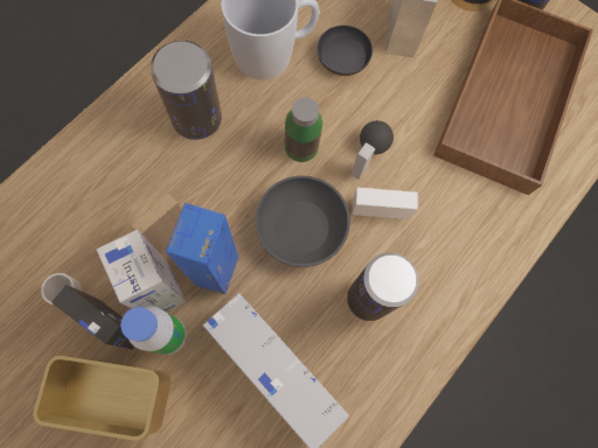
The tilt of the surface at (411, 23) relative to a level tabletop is 90 degrees.
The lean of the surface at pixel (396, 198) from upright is 90 degrees.
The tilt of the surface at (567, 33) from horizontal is 90 degrees.
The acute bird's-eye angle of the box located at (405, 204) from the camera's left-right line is 4 degrees.
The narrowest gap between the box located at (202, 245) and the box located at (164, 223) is 1.4 inches.
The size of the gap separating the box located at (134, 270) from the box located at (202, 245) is 0.7 inches.
